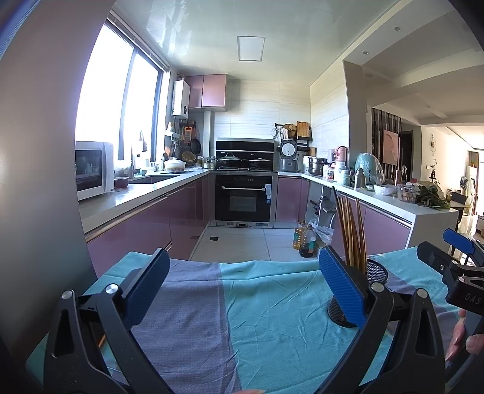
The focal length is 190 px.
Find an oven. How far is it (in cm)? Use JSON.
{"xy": [246, 197], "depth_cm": 243.0}
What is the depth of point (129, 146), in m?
1.54
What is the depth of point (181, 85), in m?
2.06
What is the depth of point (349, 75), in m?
1.47
